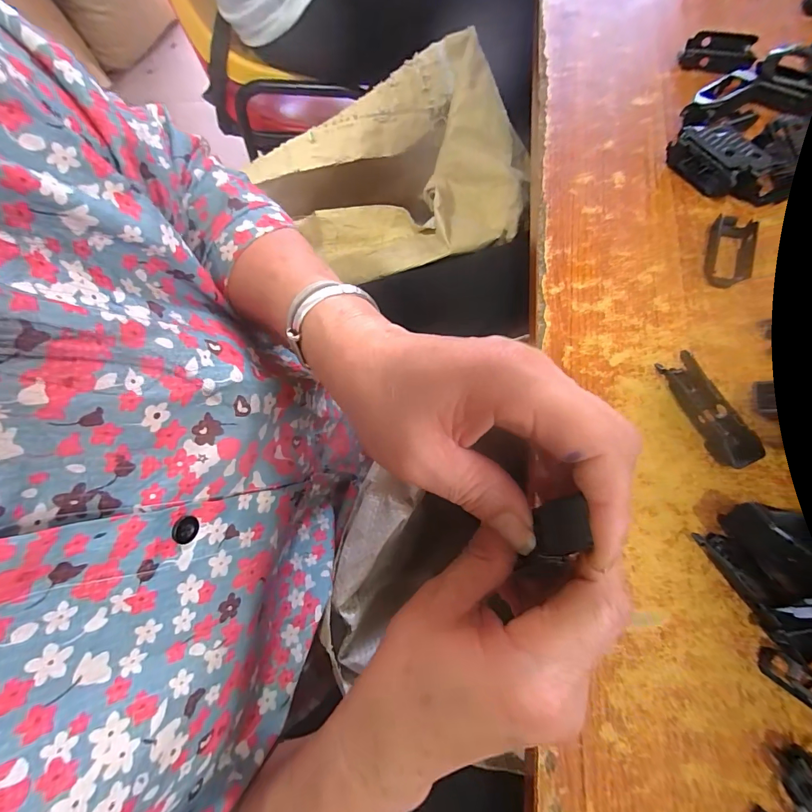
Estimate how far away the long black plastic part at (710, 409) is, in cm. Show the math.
Opposite edges: (658, 363), (743, 468)
True size ≈ 7.7 cm
Size in the image = √((743 - 658)² + (468 - 363)²) = 135 px
Focal length ≈ 400 px
Distance from the camera = focal length · true size / size in the image = 400 · 7.7 / 135 = 22.8 cm
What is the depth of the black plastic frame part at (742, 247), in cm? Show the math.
Opposite edges: (735, 216), (723, 289)
True size ≈ 4.7 cm
Size in the image = √((735 - 723)² + (289 - 216)²) = 74 px
Distance from the camera = focal length · true size / size in the image = 400 · 4.7 / 74 = 25.4 cm
